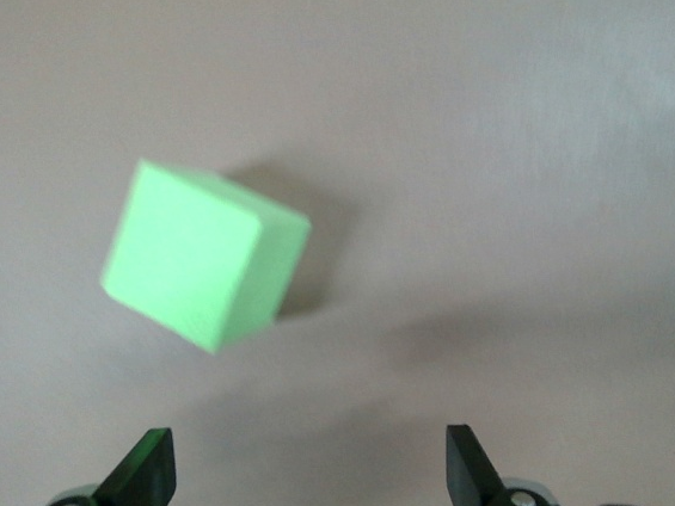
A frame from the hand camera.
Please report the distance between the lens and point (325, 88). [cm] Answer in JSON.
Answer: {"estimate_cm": 23.4}
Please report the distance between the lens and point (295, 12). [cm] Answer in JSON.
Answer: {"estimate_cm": 23.5}
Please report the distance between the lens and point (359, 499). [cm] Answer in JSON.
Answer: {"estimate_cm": 24.6}
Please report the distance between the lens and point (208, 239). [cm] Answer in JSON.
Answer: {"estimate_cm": 17.8}
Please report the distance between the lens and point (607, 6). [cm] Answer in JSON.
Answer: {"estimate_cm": 19.9}
